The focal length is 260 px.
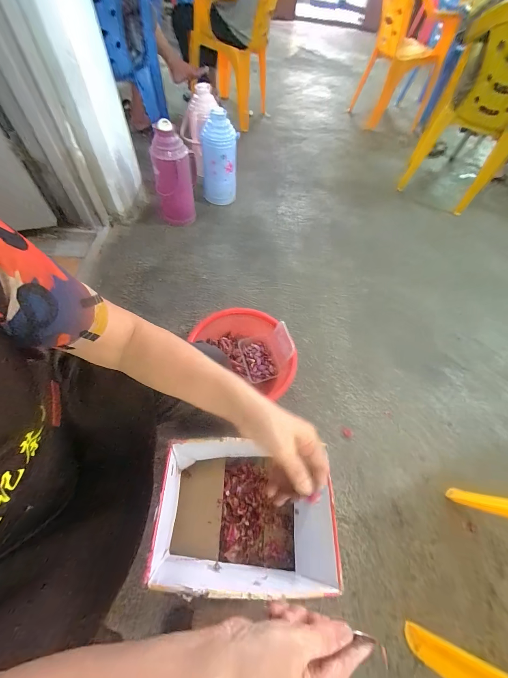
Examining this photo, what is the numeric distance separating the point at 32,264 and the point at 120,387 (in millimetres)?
259

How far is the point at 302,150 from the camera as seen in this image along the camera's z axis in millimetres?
1790

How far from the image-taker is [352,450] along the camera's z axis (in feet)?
2.616

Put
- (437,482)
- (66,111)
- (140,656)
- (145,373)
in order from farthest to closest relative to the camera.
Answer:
(66,111) > (437,482) > (145,373) > (140,656)

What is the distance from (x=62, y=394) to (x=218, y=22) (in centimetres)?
224.2

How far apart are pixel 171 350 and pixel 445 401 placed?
0.987 meters

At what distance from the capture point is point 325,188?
1522mm

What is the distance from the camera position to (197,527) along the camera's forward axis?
0.638 metres

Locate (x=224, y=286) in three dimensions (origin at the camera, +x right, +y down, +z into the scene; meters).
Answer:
(-0.125, -0.218, 1.077)

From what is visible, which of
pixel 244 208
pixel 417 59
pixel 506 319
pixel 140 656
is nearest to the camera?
pixel 140 656

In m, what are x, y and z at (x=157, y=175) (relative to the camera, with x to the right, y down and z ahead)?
(-0.409, -0.691, 1.088)

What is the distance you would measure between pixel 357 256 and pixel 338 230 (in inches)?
7.30

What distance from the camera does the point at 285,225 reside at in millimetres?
1318

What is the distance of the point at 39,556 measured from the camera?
0.341 metres

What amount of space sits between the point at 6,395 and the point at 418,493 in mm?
934

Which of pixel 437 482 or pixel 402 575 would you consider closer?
pixel 402 575

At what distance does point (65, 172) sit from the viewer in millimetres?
937

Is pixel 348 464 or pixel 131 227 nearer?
pixel 348 464

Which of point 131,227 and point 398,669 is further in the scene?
point 131,227

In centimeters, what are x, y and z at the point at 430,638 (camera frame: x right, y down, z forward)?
(37.7, 64.0, 55.0)

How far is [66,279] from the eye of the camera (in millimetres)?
264

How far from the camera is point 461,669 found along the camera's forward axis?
493mm

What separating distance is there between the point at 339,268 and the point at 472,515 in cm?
96.6
